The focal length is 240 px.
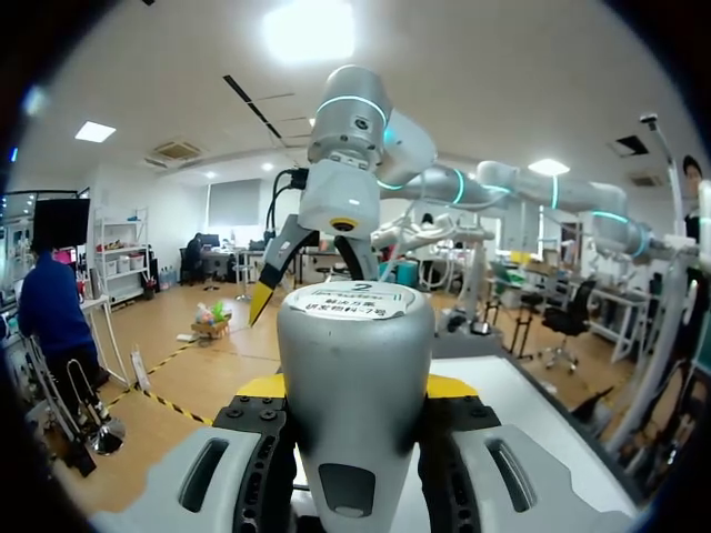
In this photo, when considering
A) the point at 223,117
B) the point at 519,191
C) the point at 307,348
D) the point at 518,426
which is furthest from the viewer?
the point at 223,117

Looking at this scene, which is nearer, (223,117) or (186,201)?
(223,117)

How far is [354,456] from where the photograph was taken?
0.208 ft

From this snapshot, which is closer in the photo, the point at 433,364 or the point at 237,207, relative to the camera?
the point at 433,364

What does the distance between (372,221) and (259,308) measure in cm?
14.9

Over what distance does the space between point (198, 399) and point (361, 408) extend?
184.3 centimetres

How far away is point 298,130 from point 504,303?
4.344 metres

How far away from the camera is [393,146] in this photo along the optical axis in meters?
0.308

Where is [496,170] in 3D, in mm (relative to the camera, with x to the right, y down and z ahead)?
(374, -291, 530)

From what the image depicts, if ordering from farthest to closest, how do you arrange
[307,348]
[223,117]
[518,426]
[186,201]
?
1. [186,201]
2. [223,117]
3. [518,426]
4. [307,348]

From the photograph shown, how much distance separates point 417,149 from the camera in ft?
1.048

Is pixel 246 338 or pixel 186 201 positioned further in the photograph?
pixel 186 201

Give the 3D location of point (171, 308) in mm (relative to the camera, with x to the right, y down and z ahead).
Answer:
(-3004, 527, 2811)

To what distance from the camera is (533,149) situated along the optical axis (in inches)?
96.04

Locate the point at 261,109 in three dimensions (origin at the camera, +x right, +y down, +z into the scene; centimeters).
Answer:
(-118.4, -197.0, 210.0)

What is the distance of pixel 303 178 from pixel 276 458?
25.1cm

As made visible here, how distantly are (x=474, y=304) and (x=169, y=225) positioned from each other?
5670 mm

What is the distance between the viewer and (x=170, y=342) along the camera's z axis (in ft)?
6.104

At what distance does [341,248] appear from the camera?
0.971 feet

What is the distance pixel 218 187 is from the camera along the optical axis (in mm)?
4544

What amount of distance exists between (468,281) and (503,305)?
2.064 metres

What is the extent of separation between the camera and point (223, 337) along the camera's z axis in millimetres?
2257

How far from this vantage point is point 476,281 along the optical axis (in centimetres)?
213.0
